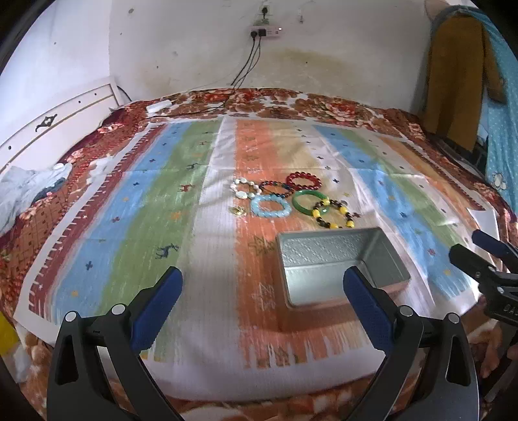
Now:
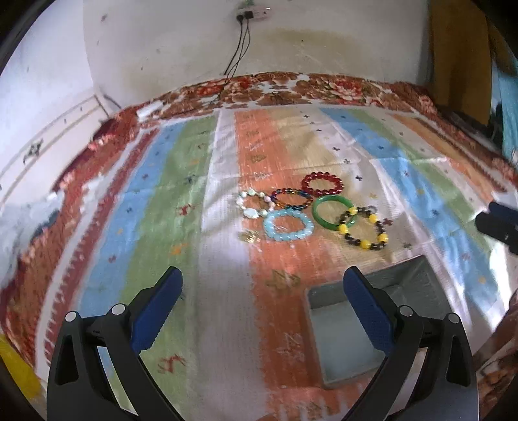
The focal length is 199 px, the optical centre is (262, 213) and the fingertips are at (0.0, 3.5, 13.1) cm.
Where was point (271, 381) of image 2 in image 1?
[244, 320]
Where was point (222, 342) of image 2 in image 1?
[205, 285]
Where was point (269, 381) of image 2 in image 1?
[242, 321]
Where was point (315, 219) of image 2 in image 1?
[294, 205]
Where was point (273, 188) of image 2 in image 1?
[262, 180]
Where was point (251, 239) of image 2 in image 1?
[239, 212]
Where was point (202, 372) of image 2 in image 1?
[183, 311]
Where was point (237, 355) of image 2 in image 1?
[217, 296]
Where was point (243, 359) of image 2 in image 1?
[221, 301]
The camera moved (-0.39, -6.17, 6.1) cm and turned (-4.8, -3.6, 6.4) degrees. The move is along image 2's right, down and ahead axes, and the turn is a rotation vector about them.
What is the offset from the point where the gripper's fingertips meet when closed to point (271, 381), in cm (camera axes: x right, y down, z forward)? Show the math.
Same point in image 1: (244, 320)
Lens distortion: too large to triangulate
Depth ~ 14.5 cm
Right of the camera ~ 0.8 cm
Down from the camera ~ 16.5 cm
Offset = (right, down, depth) - fingertips = (0.8, 16.5, 14.5) - (0.0, 3.5, 13.1) = (0.8, 13.0, 1.4) cm
Between the fingers? no
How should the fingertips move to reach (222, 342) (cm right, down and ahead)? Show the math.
Same point in image 1: (205, 285)
Lens distortion: too large to triangulate
Depth ~ 17.8 cm
Right of the camera ~ -4.3 cm
Down from the camera ~ 13.8 cm
Offset = (right, down, depth) - fingertips = (-4.3, 13.8, 17.8) - (0.0, 3.5, 13.1) = (-4.3, 10.3, 4.7) cm
Between the fingers? no
